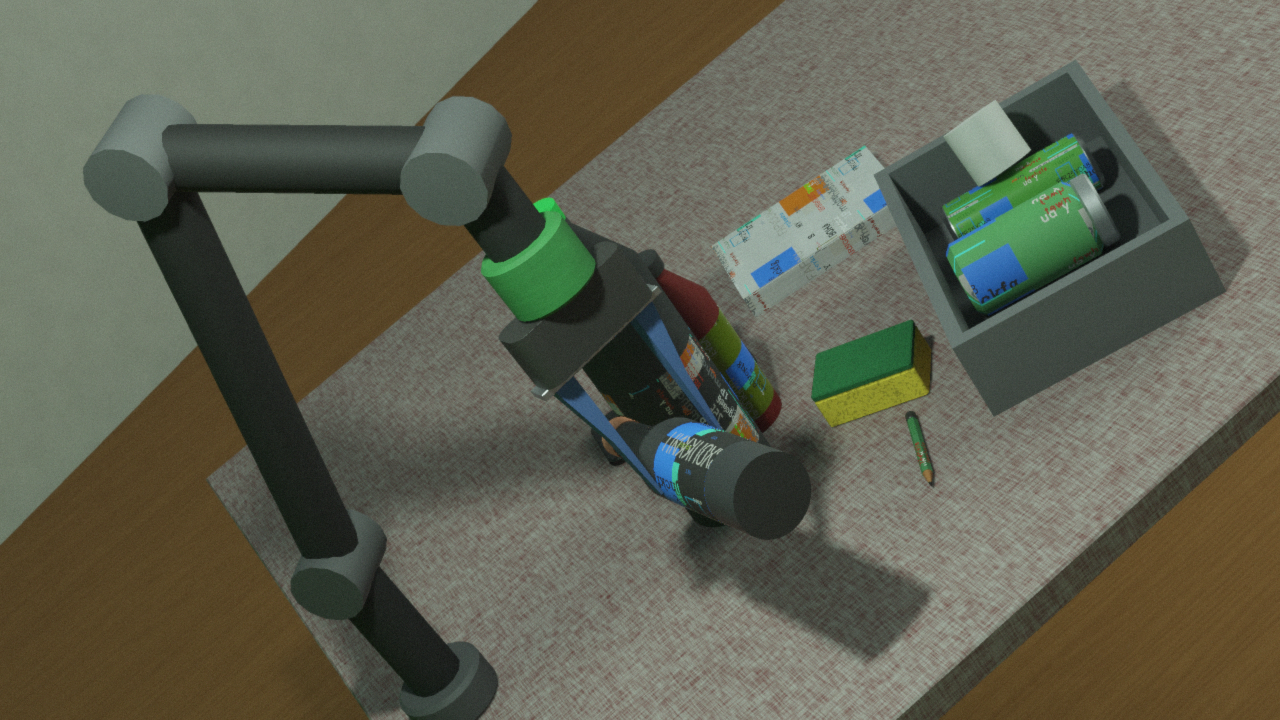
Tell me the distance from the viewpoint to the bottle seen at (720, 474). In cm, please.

about 141cm

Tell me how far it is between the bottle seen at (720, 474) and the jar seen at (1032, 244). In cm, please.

about 42cm

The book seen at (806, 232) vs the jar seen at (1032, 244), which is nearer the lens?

the jar

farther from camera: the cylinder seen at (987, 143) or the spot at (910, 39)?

the spot at (910, 39)

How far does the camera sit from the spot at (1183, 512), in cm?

about 257cm

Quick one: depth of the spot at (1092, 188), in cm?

about 169cm

